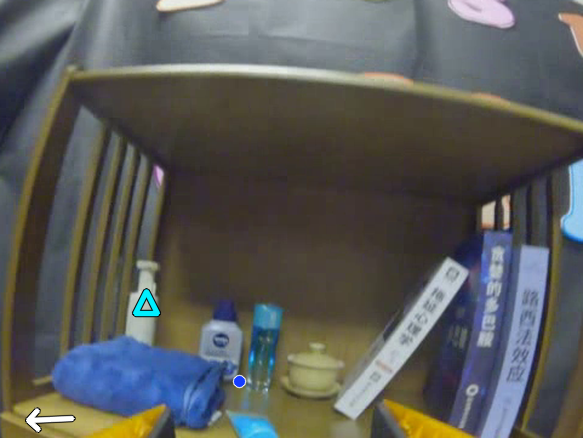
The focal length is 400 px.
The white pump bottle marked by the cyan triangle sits 20.6 inches from the camera.
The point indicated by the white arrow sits 10.4 inches from the camera.
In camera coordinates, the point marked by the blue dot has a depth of 20.7 inches.
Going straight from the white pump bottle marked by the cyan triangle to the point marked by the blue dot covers 7.4 inches.
